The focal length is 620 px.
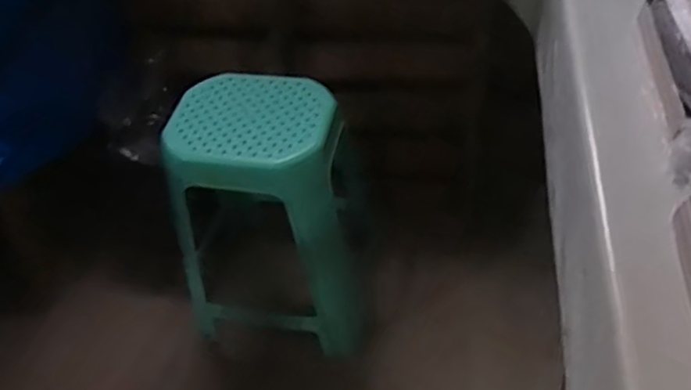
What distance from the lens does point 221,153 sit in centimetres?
111.4

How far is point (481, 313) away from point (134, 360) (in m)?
0.823

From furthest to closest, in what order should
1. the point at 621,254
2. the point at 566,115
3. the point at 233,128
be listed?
1. the point at 233,128
2. the point at 566,115
3. the point at 621,254

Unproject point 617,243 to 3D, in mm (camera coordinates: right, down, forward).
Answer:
(293, 53, 670)

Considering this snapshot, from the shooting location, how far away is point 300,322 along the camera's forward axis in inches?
57.33

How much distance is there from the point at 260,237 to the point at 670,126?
42.11 inches

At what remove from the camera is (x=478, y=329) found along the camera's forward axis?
1423 millimetres

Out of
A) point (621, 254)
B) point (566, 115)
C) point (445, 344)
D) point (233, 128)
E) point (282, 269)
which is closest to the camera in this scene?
point (621, 254)

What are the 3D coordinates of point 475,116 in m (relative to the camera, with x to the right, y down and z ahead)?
(0.314, -0.189, 1.496)

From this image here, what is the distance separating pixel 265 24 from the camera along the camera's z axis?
149.6cm

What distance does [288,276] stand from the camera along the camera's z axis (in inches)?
65.00

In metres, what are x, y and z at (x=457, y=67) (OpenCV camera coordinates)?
(0.261, -0.296, 1.444)

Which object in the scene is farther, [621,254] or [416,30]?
[416,30]

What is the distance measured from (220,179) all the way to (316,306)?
0.478 m

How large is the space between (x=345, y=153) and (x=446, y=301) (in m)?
0.427

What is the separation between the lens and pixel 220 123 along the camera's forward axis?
1.167 meters

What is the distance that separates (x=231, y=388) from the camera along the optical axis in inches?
55.67

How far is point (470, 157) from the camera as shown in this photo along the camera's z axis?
60.03 inches

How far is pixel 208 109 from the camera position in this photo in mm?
1192

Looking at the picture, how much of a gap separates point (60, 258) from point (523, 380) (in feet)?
3.696

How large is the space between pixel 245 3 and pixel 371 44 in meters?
0.312

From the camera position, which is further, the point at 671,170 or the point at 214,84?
the point at 214,84
